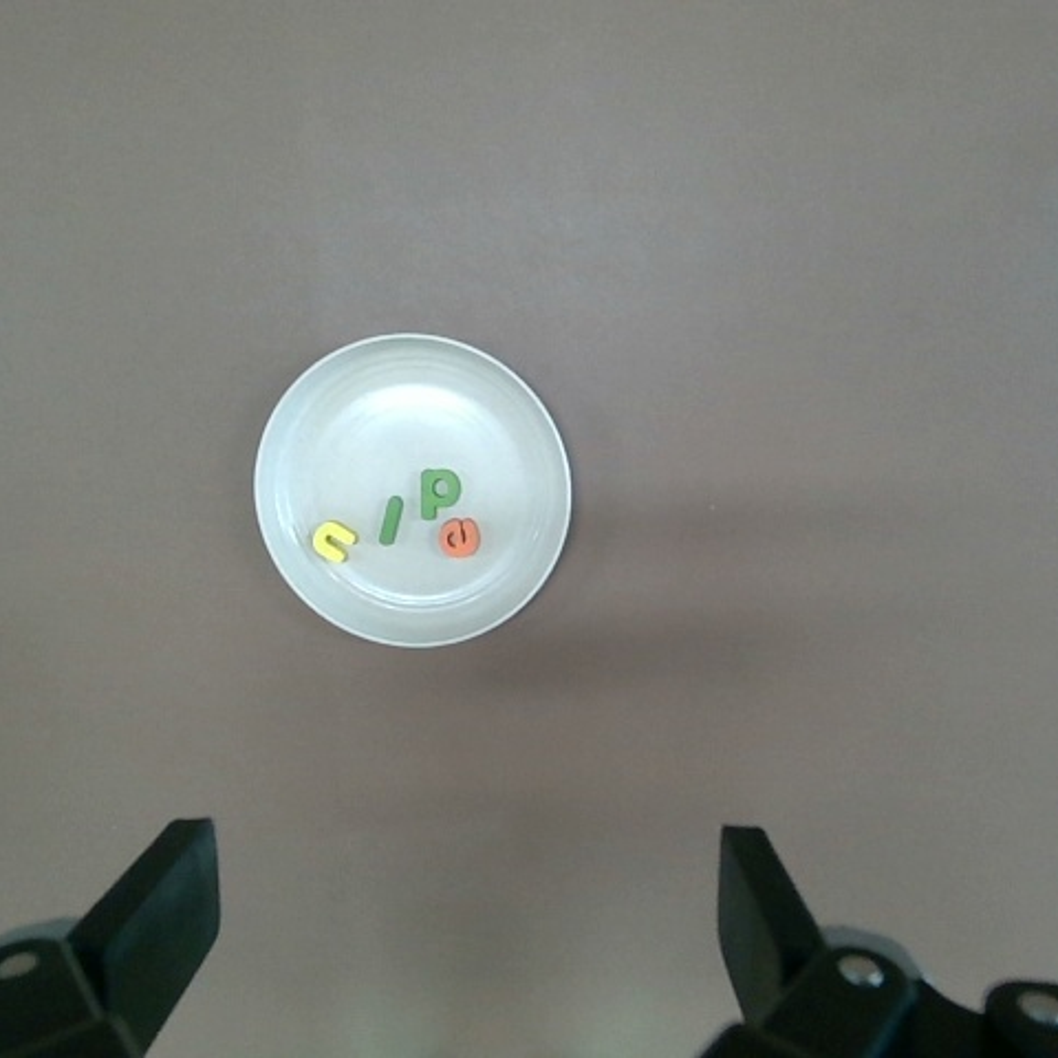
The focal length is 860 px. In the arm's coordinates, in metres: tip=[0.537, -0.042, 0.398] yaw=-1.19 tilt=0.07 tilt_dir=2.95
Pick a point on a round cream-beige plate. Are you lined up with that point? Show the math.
Round cream-beige plate: at (311, 433)
Where the gripper would land: (531, 521)
Gap right in the picture: about -0.139 m
Gap up in the picture: about 0.058 m
Picture right, in the arm's axes = (cos(yaw), sin(yaw)) = (cos(-1.19), sin(-1.19)) = (0.372, -0.928)
Picture up, in the arm's axes = (-sin(yaw), cos(yaw)) = (0.928, 0.372)
Move = gap right * picture right + gap up * picture up = -0.139 * (0.372, -0.928) + 0.058 * (0.928, 0.372) = (0.002, 0.151) m
Goal = tip + move = (0.537, -0.042) + (0.002, 0.151) = (0.539, 0.109) m
Distance to move = sqrt(0.002^2 + 0.151^2) = 0.151 m
Lined up (within 0.02 m)? 0.151 >= 0.02, so no
